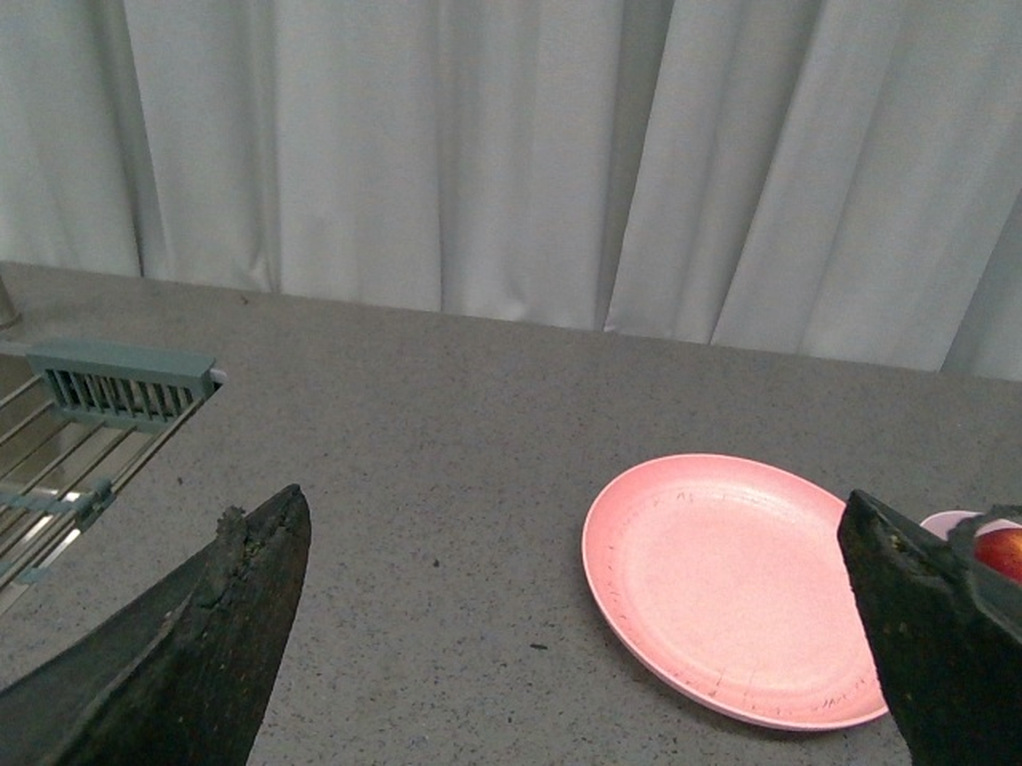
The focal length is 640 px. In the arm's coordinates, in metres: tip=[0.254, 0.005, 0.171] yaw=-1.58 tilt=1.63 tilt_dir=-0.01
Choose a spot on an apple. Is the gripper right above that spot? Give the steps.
Apple: at (1002, 549)
Going straight down, the gripper lands: below the image
Error right in the image ~ 0.313 m
Error up in the image ~ 0.237 m
Image right, in the arm's axes = (cos(yaw), sin(yaw)) = (cos(-1.58), sin(-1.58)) = (-0.009, -1.000)
Image up, in the arm's axes = (-sin(yaw), cos(yaw)) = (1.000, -0.009)
Move = error right * image right + error up * image up = 0.313 * (-0.009, -1.000) + 0.237 * (1.000, -0.009) = (0.234, -0.315) m
Target = tip + move = (0.254, 0.005) + (0.234, -0.315) = (0.488, -0.310) m
Distance to move = sqrt(0.234**2 + (-0.315)**2) = 0.392 m
Lined up (within 0.02 m)? 0.392 >= 0.02, so no
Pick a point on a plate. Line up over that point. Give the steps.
Plate: at (727, 581)
Going straight down, the gripper lands: below the image
Error right in the image ~ 0.150 m
Error up in the image ~ 0.259 m
Image right, in the arm's axes = (cos(yaw), sin(yaw)) = (cos(-1.58), sin(-1.58)) = (-0.009, -1.000)
Image up, in the arm's axes = (-sin(yaw), cos(yaw)) = (1.000, -0.009)
Move = error right * image right + error up * image up = 0.150 * (-0.009, -1.000) + 0.259 * (1.000, -0.009) = (0.258, -0.152) m
Target = tip + move = (0.254, 0.005) + (0.258, -0.152) = (0.512, -0.147) m
Distance to move = sqrt(0.258**2 + (-0.152)**2) = 0.299 m
Lined up to begin with (within 0.02 m)? 0.299 >= 0.02, so no
